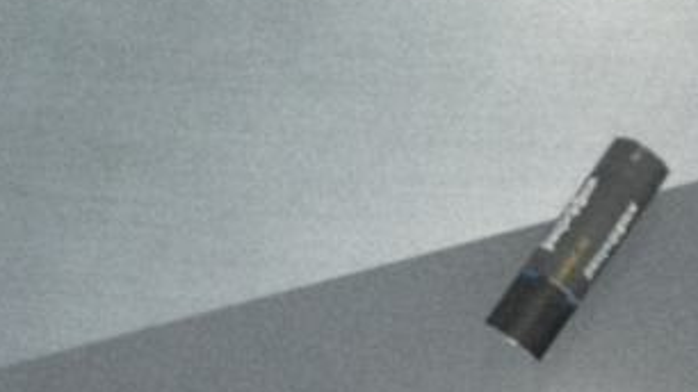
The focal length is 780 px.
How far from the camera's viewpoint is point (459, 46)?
19.3 centimetres

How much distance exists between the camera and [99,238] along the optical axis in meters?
0.20

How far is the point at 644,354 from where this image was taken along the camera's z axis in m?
0.16

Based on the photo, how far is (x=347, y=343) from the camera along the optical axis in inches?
6.91

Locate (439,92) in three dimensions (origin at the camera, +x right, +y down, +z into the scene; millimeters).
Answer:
(22, -25, 190)

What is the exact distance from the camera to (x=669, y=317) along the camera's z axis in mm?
159

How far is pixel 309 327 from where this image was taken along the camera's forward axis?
179mm

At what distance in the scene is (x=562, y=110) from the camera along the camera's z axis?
7.14 inches

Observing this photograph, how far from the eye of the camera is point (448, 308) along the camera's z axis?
0.17 meters
